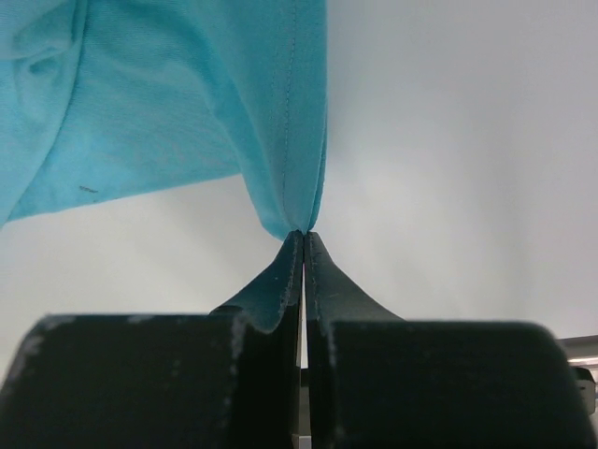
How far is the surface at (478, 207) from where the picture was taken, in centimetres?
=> 18.6 centimetres
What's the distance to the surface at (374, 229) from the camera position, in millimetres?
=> 203 millimetres
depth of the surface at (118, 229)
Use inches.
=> 8.8 inches
